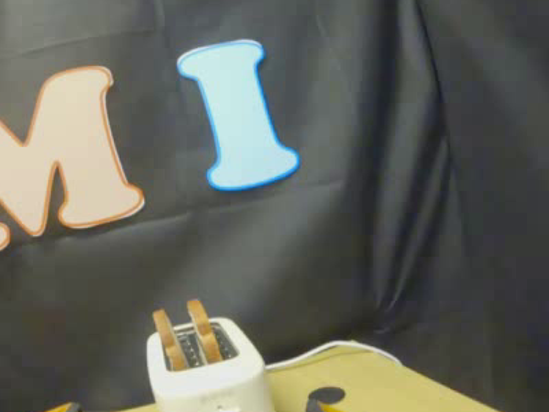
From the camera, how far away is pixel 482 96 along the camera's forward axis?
817 millimetres

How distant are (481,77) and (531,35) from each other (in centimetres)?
16.1

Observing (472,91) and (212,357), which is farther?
(472,91)

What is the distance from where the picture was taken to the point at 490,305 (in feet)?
2.801

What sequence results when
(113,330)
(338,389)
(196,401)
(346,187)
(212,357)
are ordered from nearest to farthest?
(196,401) < (212,357) < (338,389) < (113,330) < (346,187)

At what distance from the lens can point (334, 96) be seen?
32.44 inches

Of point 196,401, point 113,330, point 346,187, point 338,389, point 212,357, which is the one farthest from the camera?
point 346,187

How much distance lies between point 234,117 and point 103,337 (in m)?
0.503

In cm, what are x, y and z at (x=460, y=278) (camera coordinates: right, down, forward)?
(41.1, 16.7, 88.9)

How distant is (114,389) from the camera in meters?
0.695

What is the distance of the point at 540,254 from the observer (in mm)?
750

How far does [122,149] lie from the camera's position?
71.9 centimetres

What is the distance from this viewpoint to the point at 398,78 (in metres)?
0.873

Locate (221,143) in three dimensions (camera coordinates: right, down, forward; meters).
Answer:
(-0.090, -0.125, 0.764)

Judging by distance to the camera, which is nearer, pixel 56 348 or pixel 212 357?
pixel 212 357

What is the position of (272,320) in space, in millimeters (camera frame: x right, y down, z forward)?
(1, 228, 752)

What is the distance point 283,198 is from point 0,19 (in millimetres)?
665

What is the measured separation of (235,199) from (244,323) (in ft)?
0.807

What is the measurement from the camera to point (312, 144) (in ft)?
2.645

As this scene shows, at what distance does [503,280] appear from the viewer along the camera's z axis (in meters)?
0.827

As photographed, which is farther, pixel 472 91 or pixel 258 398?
pixel 472 91

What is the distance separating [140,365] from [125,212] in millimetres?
316

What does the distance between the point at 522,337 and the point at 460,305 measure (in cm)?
16.5
